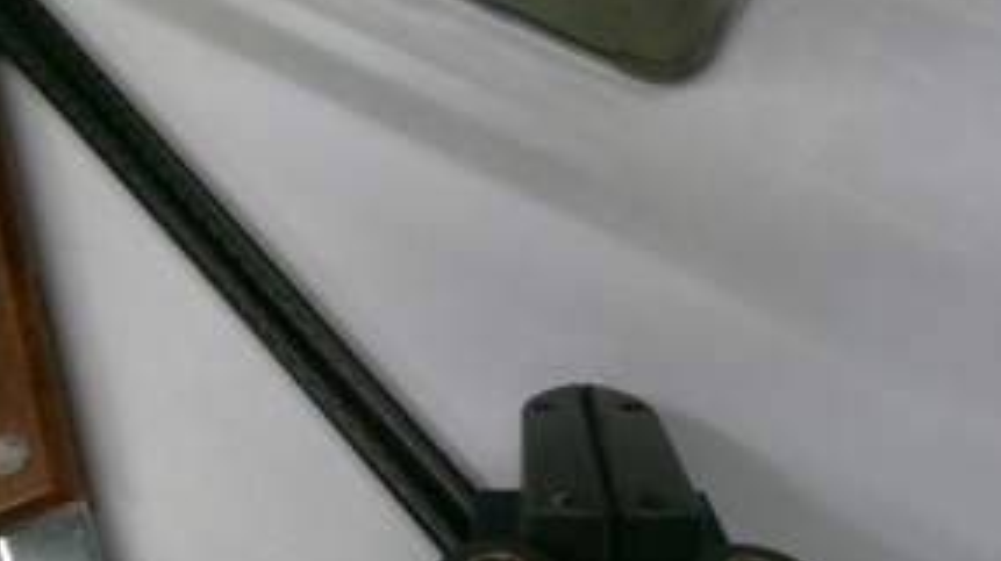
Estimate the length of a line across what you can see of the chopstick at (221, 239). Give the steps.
Actual span ≈ 1.0 cm
Edge pixels: (193, 264), (240, 223)
Span in the image = √((240 - 193)² + (264 - 223)²) = 62 px
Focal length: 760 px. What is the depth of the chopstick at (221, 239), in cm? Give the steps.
Depth = focal length × actual span / span in the image = 760 × 1.0 / 62 = 12.3 cm
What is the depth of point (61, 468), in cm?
10.9
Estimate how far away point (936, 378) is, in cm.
11.2
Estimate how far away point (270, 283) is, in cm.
12.5
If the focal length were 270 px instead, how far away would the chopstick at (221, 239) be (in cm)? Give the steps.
Depth = focal length × actual span / span in the image = 270 × 1.0 / 62 = 4.4 cm
